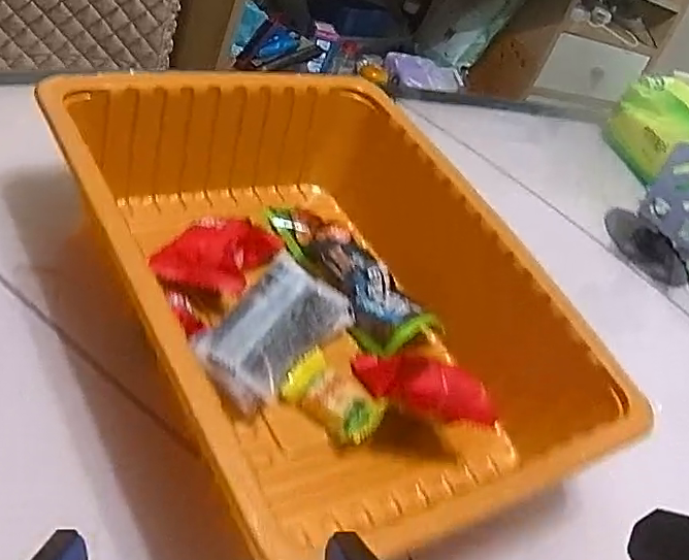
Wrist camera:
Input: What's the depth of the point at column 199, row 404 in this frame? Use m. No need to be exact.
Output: I'd say 0.25 m.
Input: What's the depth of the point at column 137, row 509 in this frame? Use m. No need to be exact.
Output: I'd say 0.29 m.
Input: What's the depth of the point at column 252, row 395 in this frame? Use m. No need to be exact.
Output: I'd say 0.33 m.
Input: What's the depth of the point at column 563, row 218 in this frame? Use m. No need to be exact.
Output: I'd say 0.60 m.
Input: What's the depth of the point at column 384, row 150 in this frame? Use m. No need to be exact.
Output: I'd say 0.46 m.
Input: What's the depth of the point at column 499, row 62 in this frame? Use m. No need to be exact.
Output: I'd say 1.37 m.
